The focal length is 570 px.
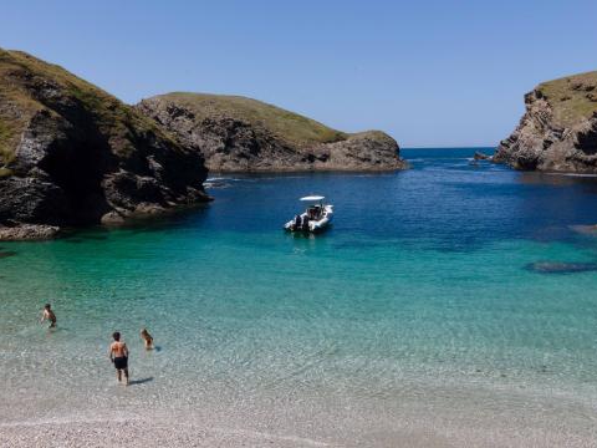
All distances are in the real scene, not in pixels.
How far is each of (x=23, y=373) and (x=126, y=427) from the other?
719 centimetres

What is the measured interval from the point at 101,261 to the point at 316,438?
106 feet

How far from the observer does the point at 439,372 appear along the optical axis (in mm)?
23454

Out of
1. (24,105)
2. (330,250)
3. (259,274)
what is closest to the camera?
(259,274)

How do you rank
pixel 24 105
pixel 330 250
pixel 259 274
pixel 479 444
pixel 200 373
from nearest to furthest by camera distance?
pixel 479 444 < pixel 200 373 < pixel 259 274 < pixel 330 250 < pixel 24 105

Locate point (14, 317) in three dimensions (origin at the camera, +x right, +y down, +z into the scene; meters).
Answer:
(-15.18, 5.04, 31.62)

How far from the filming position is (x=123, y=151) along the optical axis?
254ft

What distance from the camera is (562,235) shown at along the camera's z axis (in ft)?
185

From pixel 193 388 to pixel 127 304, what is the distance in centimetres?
1327

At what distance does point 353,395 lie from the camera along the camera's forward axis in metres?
21.6

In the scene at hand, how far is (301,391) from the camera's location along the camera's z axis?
2202cm

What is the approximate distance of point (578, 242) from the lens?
172 feet

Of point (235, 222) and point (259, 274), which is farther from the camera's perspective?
point (235, 222)

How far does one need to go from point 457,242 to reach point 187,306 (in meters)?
30.2

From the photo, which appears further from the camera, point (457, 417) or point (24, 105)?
point (24, 105)

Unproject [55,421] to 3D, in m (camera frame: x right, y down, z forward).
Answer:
(-8.27, 6.73, 20.05)

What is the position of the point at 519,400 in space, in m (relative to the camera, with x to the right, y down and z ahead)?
(8.22, 6.56, 20.78)

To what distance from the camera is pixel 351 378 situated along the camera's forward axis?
23.1 metres

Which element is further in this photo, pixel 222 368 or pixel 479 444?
pixel 222 368

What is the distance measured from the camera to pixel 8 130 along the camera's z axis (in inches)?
2489

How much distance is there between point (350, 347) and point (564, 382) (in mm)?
9279

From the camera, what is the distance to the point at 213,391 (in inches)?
876

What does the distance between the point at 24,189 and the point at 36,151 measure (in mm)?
5166
